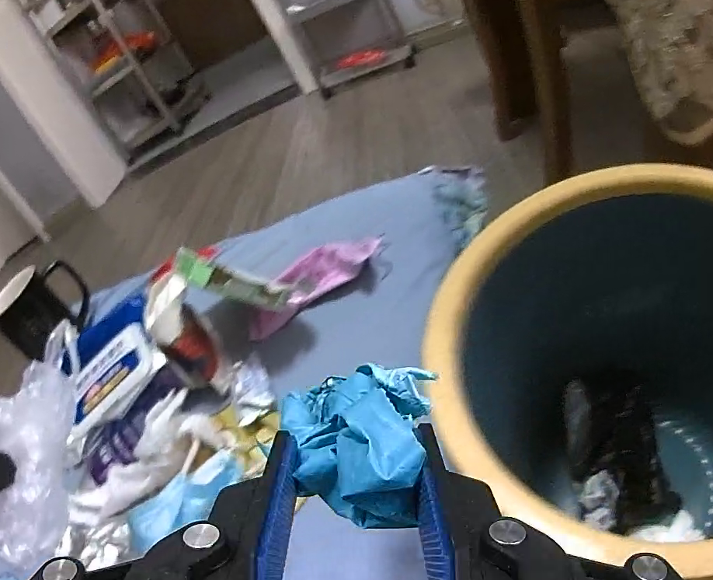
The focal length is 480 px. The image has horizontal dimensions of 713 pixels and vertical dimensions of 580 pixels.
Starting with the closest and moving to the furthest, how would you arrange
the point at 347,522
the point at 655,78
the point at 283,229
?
the point at 347,522
the point at 655,78
the point at 283,229

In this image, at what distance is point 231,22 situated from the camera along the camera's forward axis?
9.934 feet

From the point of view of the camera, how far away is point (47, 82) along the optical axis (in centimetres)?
176.9

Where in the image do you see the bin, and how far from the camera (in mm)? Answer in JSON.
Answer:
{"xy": [658, 372], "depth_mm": 358}

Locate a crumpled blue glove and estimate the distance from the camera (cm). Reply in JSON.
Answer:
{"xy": [356, 442], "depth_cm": 10.8}

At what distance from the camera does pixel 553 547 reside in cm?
6.7

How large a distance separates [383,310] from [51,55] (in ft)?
7.976

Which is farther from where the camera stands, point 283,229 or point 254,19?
point 254,19

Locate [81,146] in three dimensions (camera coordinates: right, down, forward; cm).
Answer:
(-130.7, -70.9, 195.2)

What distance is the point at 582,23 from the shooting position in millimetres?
1233

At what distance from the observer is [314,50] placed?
5.115 ft

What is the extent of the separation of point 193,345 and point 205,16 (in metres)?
3.507

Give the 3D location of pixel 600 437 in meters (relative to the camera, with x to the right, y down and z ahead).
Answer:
(0.203, 0.119, 0.346)

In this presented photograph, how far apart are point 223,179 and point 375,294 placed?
46.82 inches

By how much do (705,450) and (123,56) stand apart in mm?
2541

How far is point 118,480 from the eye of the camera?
0.937 feet

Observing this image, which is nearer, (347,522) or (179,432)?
(347,522)

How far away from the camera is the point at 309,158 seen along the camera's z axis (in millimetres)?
1223

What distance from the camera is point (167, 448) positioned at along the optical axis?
27.7 cm
